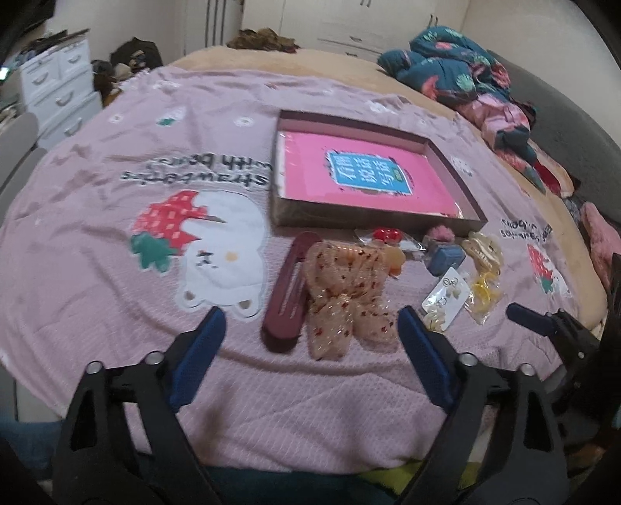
Check: the point at x=441, y=237 nearer than 40 cm to camera? yes
Let me know the depth of the point at x=169, y=316. (Unit: cm) Digits only. 16.5
Okay, how far behind the point at x=395, y=349 does the point at x=336, y=87 sit, in cm? Digits only. 37.0
From this vantage point, how far off is the point at x=233, y=131, in cm? Digits only. 33.7
The point at x=367, y=80 — depth, in cm? Digits only. 80.7
What's the camera's distance to the point at x=257, y=63, in cm? Digits only. 72.8
Tell me how far it is between the point at x=169, y=316 and the point at x=257, y=63. (Unit: cm) Digits only. 97.4
